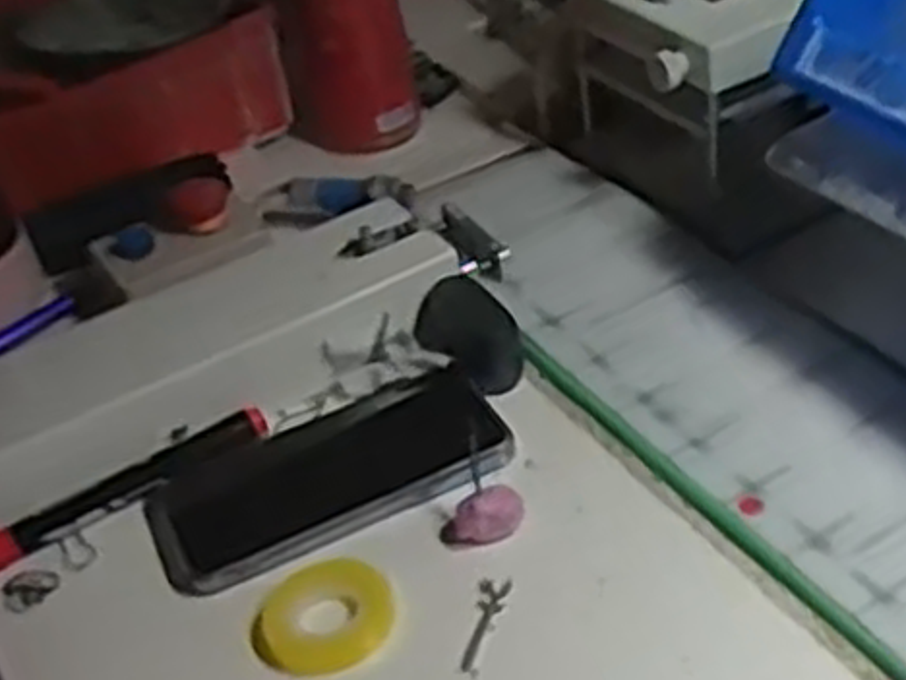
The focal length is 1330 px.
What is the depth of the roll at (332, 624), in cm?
51.8
